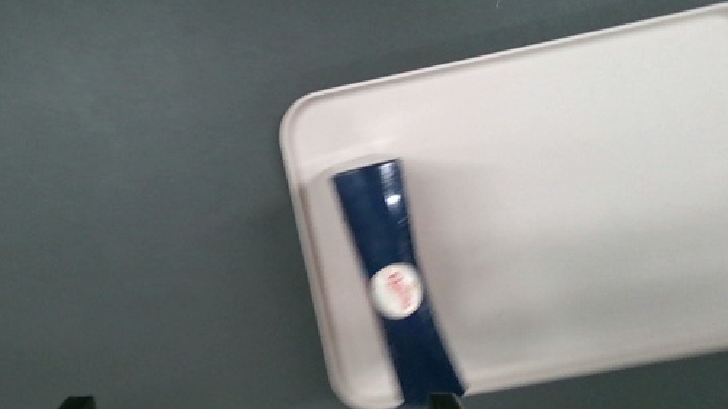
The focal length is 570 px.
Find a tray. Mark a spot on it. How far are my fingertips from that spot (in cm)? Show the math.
Where the fingertips would meet: at (257, 395), depth ≈ 16.3 cm
Tray: at (586, 194), depth ≈ 42.6 cm
Forward = object depth − fingertip depth = 42.6 − 16.3 = 26.3 cm
Right of the fingertips ≈ 23.0 cm
Down from the fingertips ≈ -6.8 cm
Distance = √(forward² + right² + down²) = √(26.3² + 23.0² + (-6.8)²) = 35.6 cm
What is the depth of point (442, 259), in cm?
43.6
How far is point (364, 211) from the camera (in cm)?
37.7
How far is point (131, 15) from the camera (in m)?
0.418
